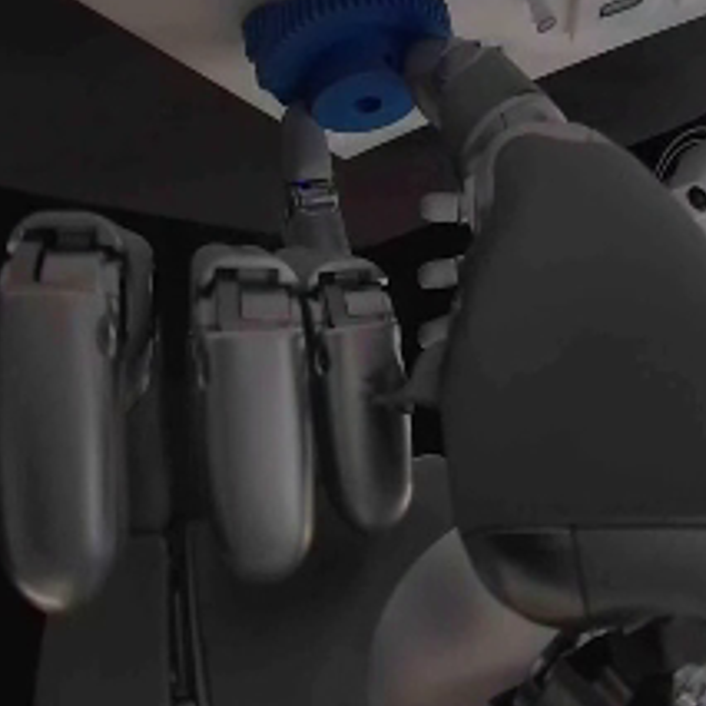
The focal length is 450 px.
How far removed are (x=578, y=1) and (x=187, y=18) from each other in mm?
168

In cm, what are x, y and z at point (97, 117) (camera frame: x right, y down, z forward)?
(-12.2, -7.9, 17.7)

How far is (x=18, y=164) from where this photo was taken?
189 millimetres

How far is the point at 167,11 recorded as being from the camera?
12.3cm

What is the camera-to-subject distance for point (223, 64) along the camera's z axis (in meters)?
0.161

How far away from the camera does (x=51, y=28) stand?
11.6cm

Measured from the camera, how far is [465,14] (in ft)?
0.537

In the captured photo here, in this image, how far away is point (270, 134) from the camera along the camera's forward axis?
24.2 centimetres

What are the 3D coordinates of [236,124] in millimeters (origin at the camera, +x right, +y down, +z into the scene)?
(-64, -95, 220)

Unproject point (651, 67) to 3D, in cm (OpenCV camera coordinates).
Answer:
(24.1, -17.3, 27.0)

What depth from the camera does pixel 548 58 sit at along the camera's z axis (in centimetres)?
21.9

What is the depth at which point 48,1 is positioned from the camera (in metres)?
0.105

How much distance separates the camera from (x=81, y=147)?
0.647 ft
